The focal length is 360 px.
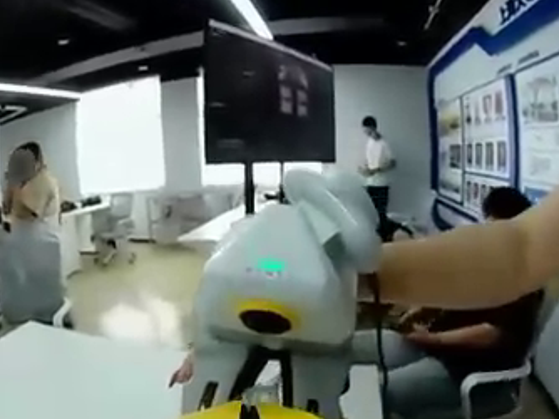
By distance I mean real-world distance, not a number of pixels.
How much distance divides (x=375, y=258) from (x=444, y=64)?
4.340 m

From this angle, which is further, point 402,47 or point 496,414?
point 402,47

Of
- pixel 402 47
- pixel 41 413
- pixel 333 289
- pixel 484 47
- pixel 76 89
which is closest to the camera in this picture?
pixel 333 289

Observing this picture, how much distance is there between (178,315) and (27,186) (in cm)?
176.5

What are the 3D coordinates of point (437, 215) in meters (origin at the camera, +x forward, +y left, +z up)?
(4.236, -2.033, -0.045)

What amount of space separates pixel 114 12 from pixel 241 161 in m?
3.273

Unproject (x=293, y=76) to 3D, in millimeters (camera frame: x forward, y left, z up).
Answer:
(1030, -49, 406)

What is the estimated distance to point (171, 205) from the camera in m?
4.966

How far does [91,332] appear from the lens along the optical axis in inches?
100.37

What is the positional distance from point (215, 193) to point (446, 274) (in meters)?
4.739

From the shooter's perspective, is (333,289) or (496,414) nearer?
(333,289)

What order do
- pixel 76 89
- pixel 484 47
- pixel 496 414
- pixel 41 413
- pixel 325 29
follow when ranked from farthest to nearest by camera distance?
pixel 76 89, pixel 325 29, pixel 484 47, pixel 496 414, pixel 41 413

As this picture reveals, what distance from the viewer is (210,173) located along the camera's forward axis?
506.9 cm

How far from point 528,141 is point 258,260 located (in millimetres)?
2466

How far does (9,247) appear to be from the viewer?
5.479 feet

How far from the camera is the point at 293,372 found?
170 millimetres

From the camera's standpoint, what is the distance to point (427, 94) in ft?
14.761

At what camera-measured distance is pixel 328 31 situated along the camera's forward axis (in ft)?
11.717

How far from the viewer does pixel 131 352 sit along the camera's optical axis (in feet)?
2.950

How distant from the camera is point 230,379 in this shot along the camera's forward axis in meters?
0.170

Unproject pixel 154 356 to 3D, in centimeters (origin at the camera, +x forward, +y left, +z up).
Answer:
(89.3, 34.8, -41.1)

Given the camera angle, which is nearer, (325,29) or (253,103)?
(253,103)

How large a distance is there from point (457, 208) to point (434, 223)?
0.936m
